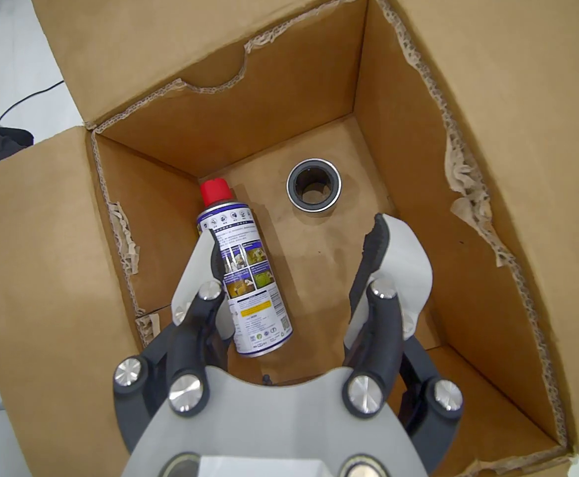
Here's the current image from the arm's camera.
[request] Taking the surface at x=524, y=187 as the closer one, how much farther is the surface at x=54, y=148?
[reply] 5.4 centimetres
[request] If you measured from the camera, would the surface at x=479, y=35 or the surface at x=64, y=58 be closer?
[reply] the surface at x=479, y=35
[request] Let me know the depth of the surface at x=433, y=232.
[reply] 19.2 centimetres
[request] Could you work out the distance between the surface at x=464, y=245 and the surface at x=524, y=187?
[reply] 5.0 centimetres
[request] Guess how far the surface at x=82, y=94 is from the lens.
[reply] 16.6 centimetres
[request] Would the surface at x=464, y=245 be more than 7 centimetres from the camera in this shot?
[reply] yes
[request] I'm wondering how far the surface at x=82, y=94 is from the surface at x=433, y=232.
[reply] 29.9 centimetres
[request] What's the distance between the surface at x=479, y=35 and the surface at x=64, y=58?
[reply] 28.8 centimetres
